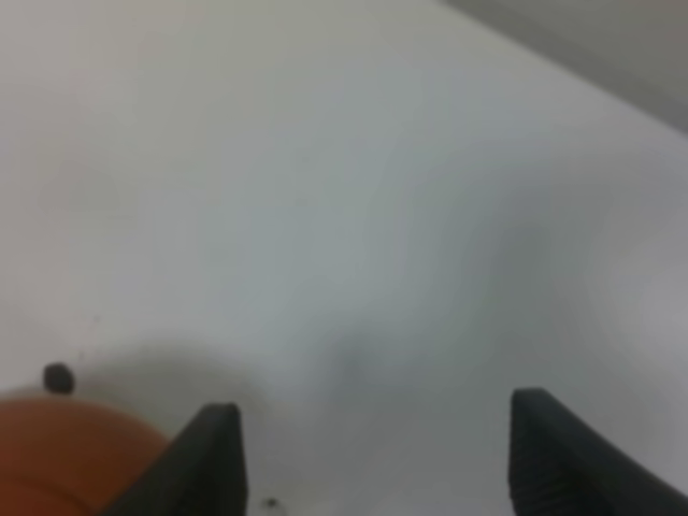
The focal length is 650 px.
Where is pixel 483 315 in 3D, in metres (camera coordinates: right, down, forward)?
(0.049, 0.020, 0.237)

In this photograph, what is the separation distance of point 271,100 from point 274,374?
101 millimetres

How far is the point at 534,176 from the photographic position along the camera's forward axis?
0.862 feet

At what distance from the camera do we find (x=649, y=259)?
26.4 centimetres

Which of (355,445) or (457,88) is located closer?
(355,445)

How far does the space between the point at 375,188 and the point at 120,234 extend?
91mm

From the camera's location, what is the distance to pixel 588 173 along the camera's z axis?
0.888ft

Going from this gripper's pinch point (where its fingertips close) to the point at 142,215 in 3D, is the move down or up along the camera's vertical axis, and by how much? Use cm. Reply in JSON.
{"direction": "up", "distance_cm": 4.4}

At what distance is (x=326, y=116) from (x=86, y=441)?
13.9cm

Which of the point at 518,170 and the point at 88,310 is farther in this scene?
the point at 518,170

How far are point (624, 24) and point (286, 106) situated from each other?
6.69 inches

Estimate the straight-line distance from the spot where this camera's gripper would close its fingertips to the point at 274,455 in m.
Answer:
0.09

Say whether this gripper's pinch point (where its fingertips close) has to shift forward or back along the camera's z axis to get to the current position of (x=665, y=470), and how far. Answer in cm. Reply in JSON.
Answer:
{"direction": "back", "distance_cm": 3.0}

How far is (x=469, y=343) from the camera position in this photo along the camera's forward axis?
0.23m

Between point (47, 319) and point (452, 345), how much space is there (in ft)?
0.43

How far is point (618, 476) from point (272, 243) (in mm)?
147

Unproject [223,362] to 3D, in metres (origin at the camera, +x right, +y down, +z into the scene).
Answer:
(-0.039, 0.033, 0.209)

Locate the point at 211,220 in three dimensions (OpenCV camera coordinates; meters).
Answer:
(-0.046, -0.013, 0.222)

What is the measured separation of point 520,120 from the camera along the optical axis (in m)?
0.27

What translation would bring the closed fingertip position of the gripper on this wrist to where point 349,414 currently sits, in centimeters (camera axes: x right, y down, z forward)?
(-0.1, 2.0, 9.3)

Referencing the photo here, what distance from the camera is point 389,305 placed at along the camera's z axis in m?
0.23

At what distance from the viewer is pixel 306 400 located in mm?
212

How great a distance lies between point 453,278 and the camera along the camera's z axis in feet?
0.78

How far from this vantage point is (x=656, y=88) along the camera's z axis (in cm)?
32.5
